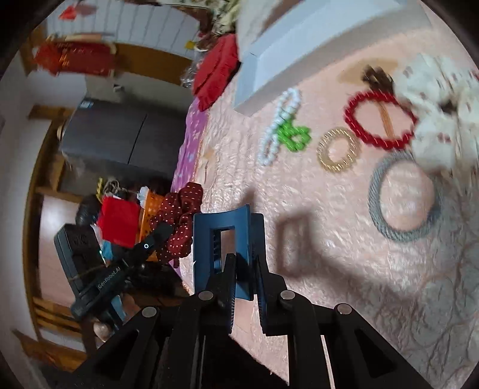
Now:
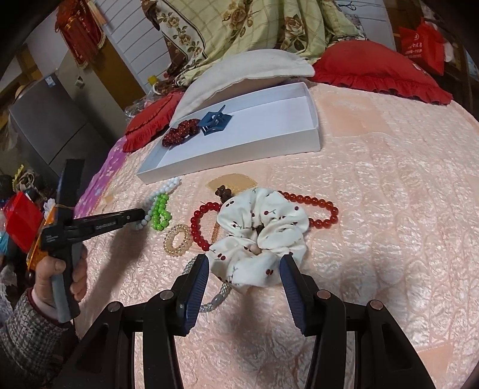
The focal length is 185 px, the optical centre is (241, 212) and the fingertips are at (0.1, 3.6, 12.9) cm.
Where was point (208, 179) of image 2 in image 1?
[334, 75]
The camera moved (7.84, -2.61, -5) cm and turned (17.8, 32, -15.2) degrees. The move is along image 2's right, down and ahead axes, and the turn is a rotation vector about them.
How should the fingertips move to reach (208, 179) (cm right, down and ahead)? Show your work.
Match in image 1: (334, 75)
Lens distortion: too large to triangulate
Estimated depth: about 26.2 cm
Right of the camera = (x - centre x) * depth / focal length = (208 - 241) * 26.2 / 185 = -4.7 cm
Down from the camera = (y - centre y) * depth / focal length = (179 - 212) * 26.2 / 185 = -4.7 cm
Offset = (right, down, depth) - fingertips = (-4.7, -4.7, 26.2) - (0.1, 3.6, 12.9) = (-4.8, -8.3, 13.3) cm
Would the fingertips close on that exact spot? no
